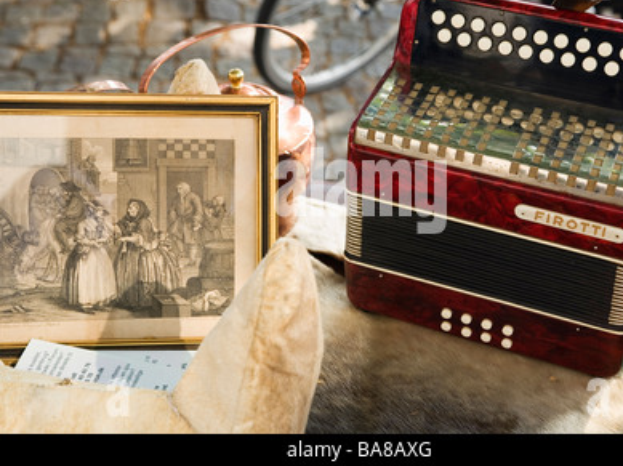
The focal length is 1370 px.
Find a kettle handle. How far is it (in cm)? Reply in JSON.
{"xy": [228, 28], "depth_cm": 125.3}
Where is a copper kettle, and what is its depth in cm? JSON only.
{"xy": [287, 111], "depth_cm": 130.6}
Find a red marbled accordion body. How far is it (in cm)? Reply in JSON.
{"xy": [513, 176], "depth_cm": 115.7}
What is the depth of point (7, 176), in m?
1.116
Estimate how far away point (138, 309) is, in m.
1.149
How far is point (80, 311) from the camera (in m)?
1.146
